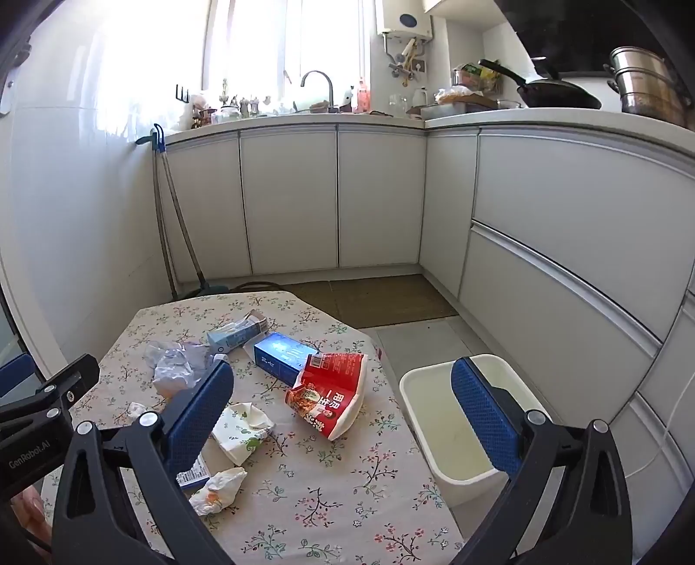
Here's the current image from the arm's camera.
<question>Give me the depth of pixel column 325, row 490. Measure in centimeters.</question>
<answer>Roughly 25.1 cm.</answer>
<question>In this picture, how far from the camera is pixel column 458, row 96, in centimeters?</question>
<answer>76.9 cm, roughly.</answer>
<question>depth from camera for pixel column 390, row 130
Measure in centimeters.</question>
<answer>The depth is 98.5 cm.</answer>
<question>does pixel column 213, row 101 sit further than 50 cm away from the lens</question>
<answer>yes</answer>
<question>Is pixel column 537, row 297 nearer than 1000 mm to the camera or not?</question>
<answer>yes</answer>
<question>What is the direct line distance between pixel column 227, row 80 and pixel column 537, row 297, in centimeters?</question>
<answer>Just about 192.1 cm.</answer>
